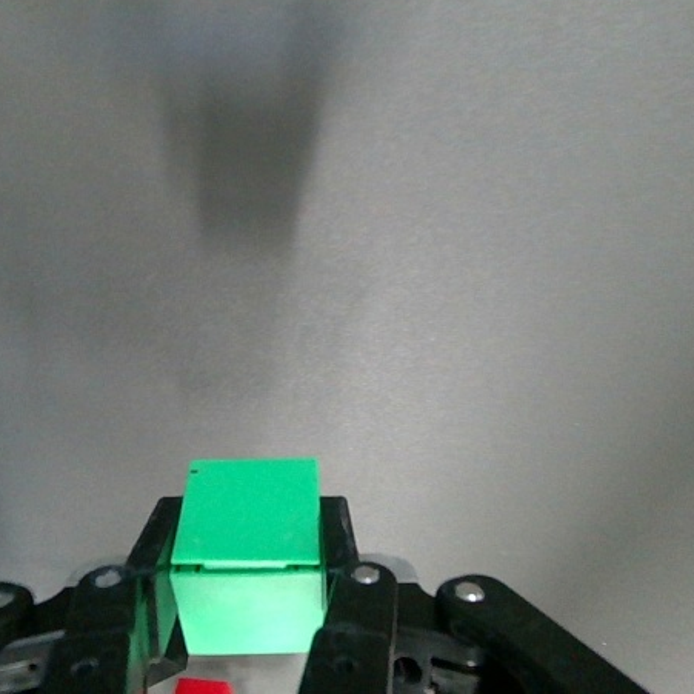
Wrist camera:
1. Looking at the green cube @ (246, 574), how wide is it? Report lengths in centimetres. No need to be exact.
3 centimetres
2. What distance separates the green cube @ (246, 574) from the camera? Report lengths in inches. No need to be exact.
5 inches
